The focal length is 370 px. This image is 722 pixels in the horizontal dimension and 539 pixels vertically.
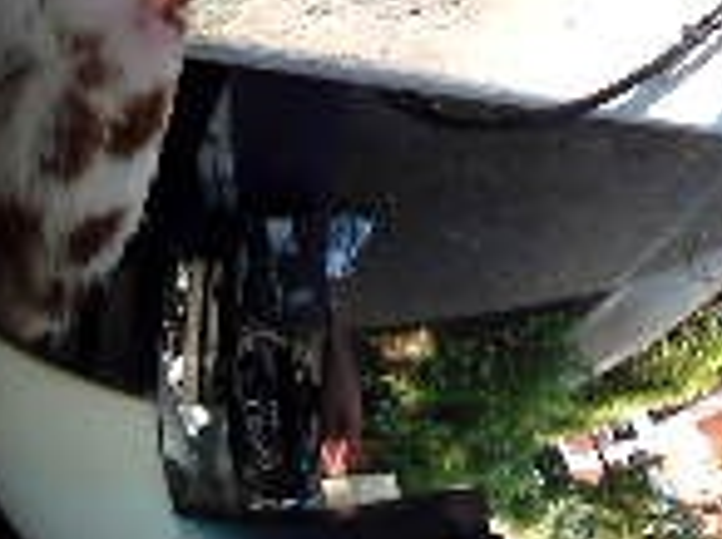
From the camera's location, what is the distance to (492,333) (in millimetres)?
1947

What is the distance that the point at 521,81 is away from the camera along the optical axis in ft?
0.47

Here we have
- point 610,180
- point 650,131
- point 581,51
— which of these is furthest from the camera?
point 610,180

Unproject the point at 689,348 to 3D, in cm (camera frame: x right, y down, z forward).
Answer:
(357.8, 133.8, 346.6)

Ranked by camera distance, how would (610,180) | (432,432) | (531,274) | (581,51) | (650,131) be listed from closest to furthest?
1. (581,51)
2. (650,131)
3. (610,180)
4. (531,274)
5. (432,432)

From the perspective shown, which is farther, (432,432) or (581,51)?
(432,432)

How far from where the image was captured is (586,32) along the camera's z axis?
11.5 cm

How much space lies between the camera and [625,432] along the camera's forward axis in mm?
5588

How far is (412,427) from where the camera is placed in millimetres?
1667

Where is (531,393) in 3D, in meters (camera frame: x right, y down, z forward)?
(0.758, 0.657, 1.802)

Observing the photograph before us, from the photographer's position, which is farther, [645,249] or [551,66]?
[645,249]

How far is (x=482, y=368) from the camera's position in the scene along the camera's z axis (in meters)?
1.84

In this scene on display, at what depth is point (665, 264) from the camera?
68.36 inches

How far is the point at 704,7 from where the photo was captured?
0.09 meters

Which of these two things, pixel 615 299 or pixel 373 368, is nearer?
pixel 373 368

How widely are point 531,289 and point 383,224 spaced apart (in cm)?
89.7

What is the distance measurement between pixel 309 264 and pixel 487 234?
72.3cm

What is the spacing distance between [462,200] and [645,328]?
10.209ft

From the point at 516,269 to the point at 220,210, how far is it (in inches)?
48.53

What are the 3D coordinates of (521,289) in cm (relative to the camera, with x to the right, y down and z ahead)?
(68.1, 11.4, 161.3)

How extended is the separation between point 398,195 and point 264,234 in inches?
20.92

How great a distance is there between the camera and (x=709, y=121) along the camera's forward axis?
16.9 cm

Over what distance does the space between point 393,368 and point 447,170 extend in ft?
3.74
